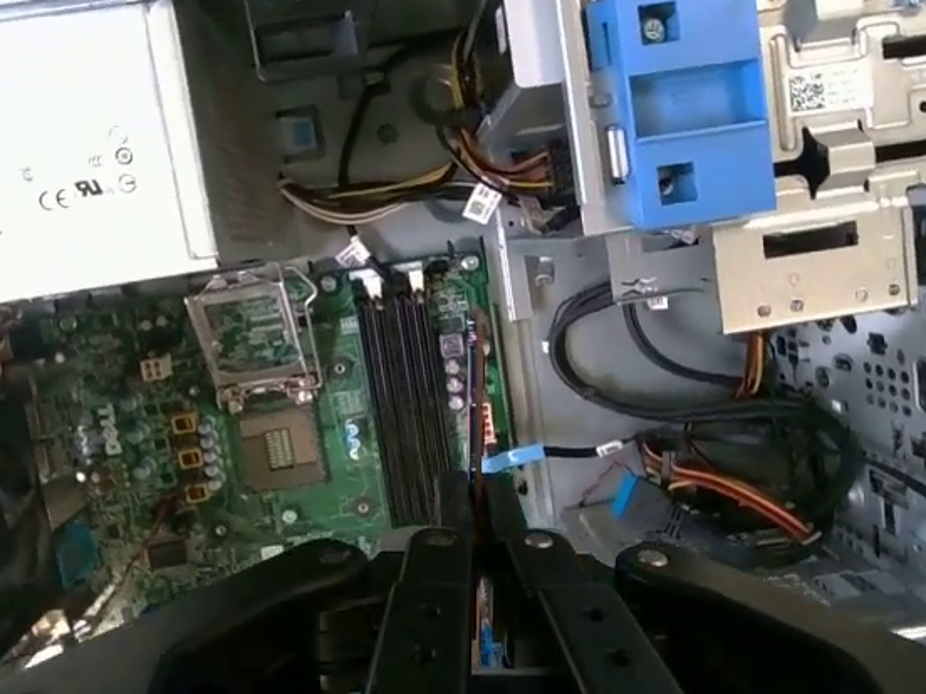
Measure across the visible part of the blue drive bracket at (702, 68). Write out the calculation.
Physical size ≈ 4.1 cm
Endpoints: (611, 78), (761, 62)
Size in pixels = √((761 - 611)² + (78 - 62)²) = 151 px
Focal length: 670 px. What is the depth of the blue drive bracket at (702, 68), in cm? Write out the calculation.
Distance from the camera = focal length × physical size / size in pixels = 670 × 4.1 / 151 = 18.2 cm
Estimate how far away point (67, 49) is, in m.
0.183
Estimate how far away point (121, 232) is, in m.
0.188
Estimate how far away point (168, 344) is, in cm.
33.2
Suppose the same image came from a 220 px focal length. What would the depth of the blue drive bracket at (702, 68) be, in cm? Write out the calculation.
Distance from the camera = focal length × physical size / size in pixels = 220 × 4.1 / 151 = 6.0 cm
